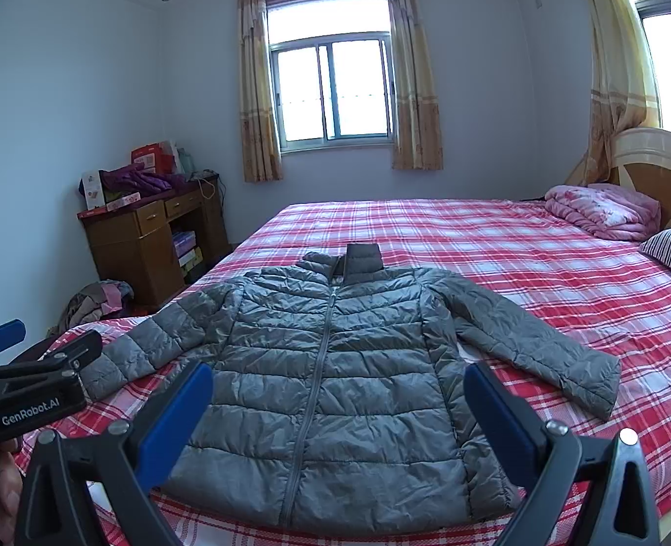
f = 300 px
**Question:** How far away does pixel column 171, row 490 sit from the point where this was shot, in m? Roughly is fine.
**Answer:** about 0.25 metres

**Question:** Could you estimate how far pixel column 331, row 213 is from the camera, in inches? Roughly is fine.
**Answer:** about 61 inches

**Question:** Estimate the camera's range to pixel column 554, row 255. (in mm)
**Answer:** about 816 millimetres

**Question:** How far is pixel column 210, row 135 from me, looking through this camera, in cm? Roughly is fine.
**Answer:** about 253 centimetres

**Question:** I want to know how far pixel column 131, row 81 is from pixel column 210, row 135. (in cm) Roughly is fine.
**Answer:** about 101 centimetres

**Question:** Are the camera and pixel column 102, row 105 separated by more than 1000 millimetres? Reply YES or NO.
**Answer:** YES

